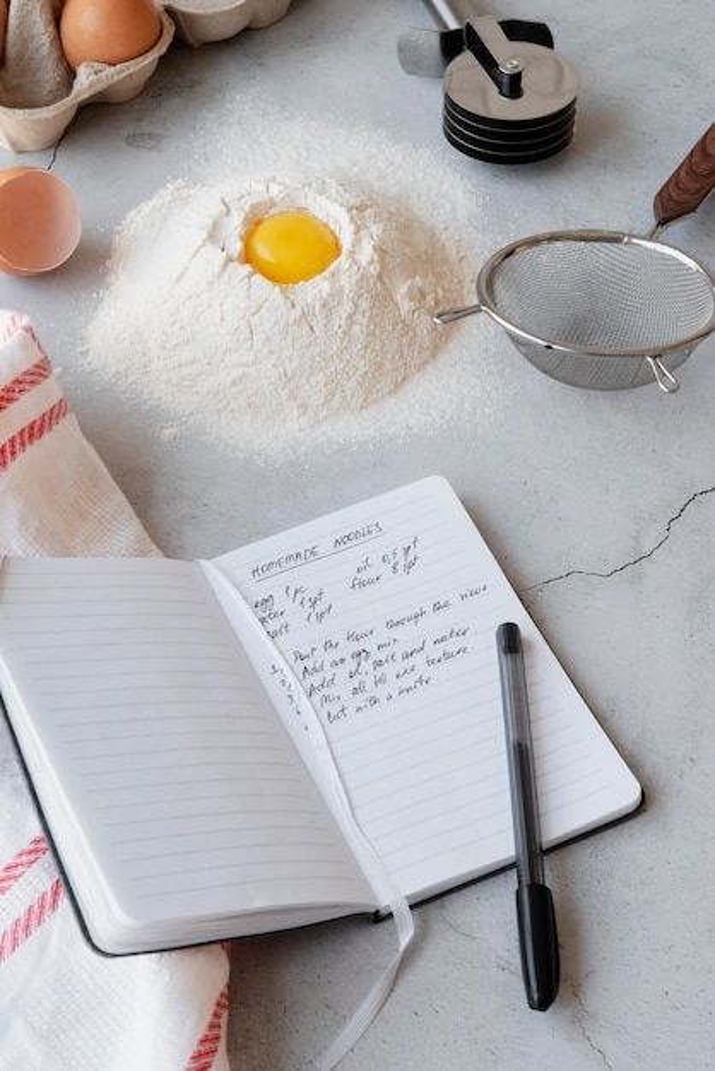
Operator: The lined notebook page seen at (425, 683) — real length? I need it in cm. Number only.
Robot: 14.0
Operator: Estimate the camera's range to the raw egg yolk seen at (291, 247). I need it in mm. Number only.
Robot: 730
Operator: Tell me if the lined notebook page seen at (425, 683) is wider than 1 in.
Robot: yes
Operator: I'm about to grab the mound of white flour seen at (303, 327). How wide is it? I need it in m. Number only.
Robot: 0.172
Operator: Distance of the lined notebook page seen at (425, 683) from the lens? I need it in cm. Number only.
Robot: 62.8
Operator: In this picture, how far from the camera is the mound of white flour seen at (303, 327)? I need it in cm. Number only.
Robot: 71.5
